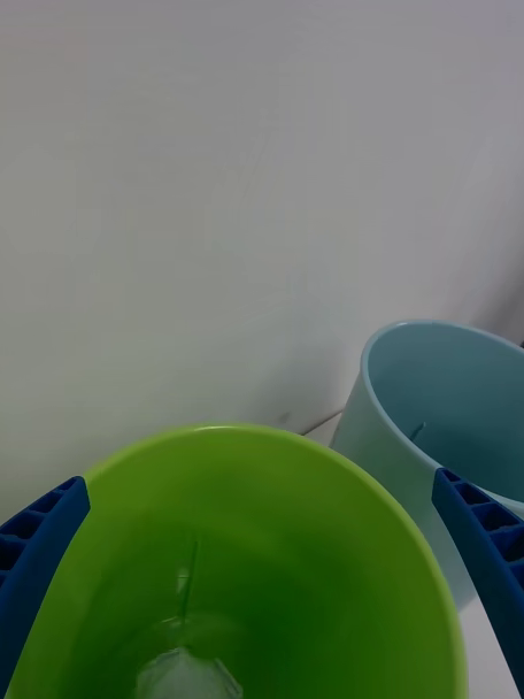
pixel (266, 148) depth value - 0.28 m
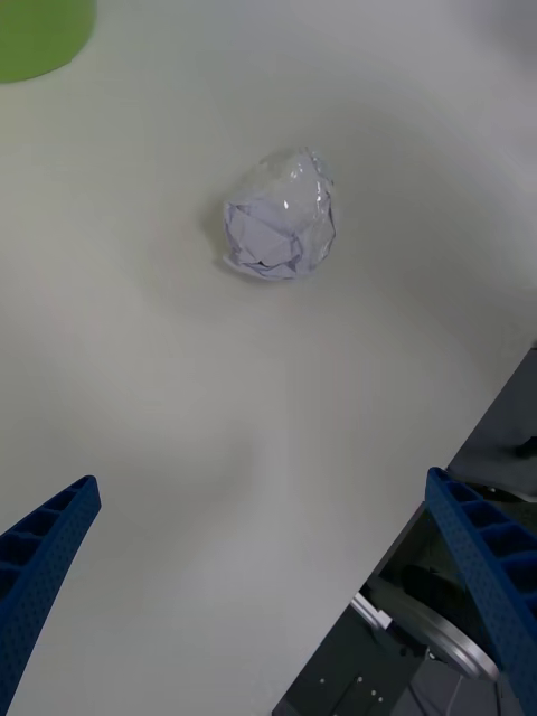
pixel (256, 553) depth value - 0.26 m
